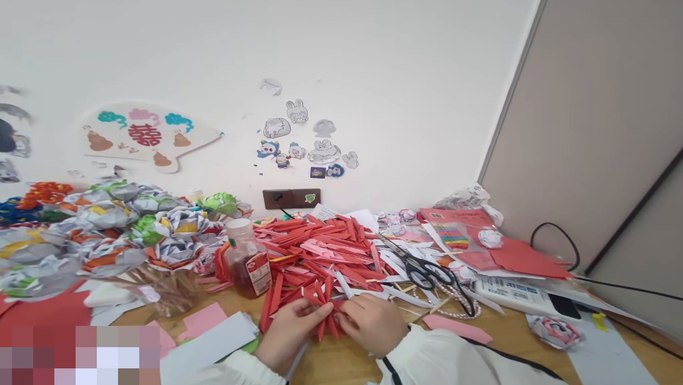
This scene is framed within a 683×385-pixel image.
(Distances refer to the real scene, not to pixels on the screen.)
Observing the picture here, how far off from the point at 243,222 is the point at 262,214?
32.2cm

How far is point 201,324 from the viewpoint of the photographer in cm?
35.2

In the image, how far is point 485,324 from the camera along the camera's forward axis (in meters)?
0.351

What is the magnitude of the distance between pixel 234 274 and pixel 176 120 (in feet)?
1.601

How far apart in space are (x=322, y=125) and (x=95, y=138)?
53.5cm

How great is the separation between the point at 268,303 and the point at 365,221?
335 millimetres

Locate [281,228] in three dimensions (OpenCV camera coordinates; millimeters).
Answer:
(-167, 129, 582)

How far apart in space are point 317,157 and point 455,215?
48.2 centimetres

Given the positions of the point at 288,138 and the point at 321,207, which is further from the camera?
the point at 321,207

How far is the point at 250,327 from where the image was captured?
33.0cm

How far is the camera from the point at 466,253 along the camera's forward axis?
500 mm

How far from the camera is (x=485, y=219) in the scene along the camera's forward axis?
65.6 centimetres

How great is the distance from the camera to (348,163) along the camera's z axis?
613 mm

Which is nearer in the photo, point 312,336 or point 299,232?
point 312,336

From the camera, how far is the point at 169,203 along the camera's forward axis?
30.4 centimetres

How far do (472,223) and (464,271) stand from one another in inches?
10.48

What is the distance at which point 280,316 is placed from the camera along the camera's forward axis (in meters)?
0.300

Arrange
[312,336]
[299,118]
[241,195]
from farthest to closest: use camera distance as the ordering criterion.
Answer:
[241,195] > [299,118] > [312,336]

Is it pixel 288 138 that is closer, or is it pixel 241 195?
pixel 288 138

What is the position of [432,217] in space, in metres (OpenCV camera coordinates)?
(0.267, 0.096, 0.624)

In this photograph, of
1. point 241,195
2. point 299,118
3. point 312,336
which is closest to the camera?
point 312,336

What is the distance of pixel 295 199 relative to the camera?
64.5 cm

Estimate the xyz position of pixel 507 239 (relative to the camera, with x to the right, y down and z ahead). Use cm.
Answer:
(44.2, 16.8, 56.5)
